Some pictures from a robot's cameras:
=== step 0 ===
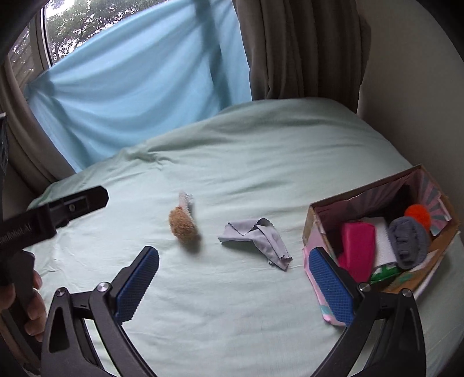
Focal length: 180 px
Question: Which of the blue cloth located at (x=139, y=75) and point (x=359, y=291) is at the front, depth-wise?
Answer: point (x=359, y=291)

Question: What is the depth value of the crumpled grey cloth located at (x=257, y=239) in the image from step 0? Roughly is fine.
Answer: approx. 28 cm

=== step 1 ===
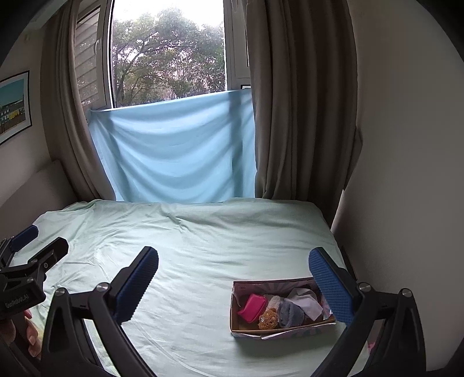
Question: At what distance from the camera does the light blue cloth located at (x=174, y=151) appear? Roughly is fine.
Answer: approx. 111 cm

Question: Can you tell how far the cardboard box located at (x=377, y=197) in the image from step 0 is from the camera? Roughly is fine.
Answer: approx. 24 cm

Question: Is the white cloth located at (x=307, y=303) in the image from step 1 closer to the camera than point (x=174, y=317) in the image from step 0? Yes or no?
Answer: no

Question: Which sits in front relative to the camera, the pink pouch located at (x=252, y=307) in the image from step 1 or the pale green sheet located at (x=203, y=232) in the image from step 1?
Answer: the pink pouch

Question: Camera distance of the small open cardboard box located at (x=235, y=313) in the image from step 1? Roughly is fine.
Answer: approx. 46 cm

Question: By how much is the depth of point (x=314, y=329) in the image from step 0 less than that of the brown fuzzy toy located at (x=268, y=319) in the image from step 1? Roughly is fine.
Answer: 23 cm

